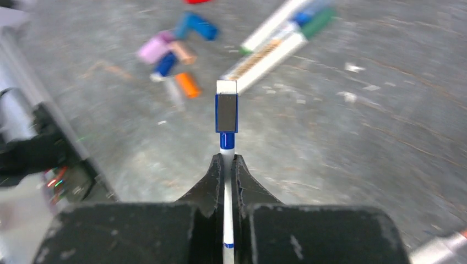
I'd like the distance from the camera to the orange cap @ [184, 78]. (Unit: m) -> approx. 0.277 m
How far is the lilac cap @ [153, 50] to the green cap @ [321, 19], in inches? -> approx. 7.4 in
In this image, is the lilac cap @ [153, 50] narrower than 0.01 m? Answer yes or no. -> no
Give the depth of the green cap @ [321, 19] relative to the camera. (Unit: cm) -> approx. 20.2 cm
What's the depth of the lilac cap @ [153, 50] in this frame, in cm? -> approx. 28.1 cm
